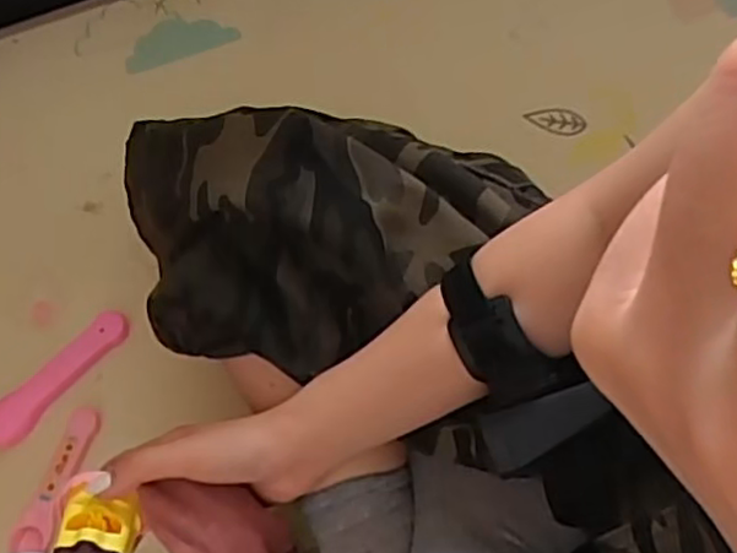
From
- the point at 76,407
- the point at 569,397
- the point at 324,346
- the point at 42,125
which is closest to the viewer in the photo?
the point at 569,397

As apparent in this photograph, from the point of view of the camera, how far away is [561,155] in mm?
694

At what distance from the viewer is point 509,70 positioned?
74.3 centimetres

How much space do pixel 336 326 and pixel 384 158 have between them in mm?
106

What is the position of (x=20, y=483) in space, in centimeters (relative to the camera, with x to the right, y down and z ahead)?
(-25.3, 14.8, 57.1)

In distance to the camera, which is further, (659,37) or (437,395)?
(659,37)

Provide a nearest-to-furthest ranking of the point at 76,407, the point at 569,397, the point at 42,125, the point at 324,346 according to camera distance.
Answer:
1. the point at 569,397
2. the point at 324,346
3. the point at 76,407
4. the point at 42,125

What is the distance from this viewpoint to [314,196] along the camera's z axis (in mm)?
456

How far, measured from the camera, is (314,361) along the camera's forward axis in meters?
0.476

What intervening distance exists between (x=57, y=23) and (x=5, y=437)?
42.0 cm

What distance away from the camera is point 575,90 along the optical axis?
74.8 centimetres

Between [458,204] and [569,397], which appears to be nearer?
[569,397]

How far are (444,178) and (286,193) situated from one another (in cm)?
9.8

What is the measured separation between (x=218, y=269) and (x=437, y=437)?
0.529 feet

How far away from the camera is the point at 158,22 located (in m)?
0.760

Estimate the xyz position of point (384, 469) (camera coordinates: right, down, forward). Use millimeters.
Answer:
(8, 113, 488)

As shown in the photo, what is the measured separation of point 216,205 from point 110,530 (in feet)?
0.637

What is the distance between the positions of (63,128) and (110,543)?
42.4 centimetres

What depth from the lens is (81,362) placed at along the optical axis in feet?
1.919

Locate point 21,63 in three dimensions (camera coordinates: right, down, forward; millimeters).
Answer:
(-345, -212, 736)

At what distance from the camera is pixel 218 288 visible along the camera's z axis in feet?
1.547

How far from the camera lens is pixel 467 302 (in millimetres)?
417

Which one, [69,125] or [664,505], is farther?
[69,125]
